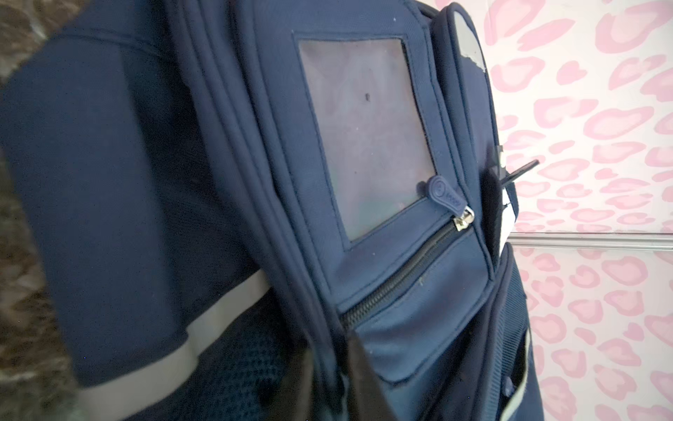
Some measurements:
distance camera the surface at x=503, y=302
[cm] A rough figure will do.
Around 16 centimetres.
depth of the surface at x=131, y=81
[cm] A rough figure will do.
Around 8 centimetres.
The surface at x=597, y=141 or the surface at x=341, y=385, which one's closer?
The surface at x=341, y=385.
I'd like to know which is nearer the camera: the surface at x=332, y=226 or the surface at x=582, y=259.
The surface at x=332, y=226.
Can you measure the surface at x=582, y=259 to the surface at x=597, y=141 (cm)? A rough figure will do.
Around 40 centimetres.
What's the depth of the surface at x=135, y=135 in this frame (cm)? A rough figure will do.
Around 7 centimetres.
Work out how far the surface at x=341, y=385 is from the surface at x=503, y=302. [cm] A rough figure will do.
Around 14 centimetres.
How far do you reckon the surface at x=135, y=135 is from the surface at x=332, y=226 (cm)? A rough figure will do.
Around 7 centimetres.
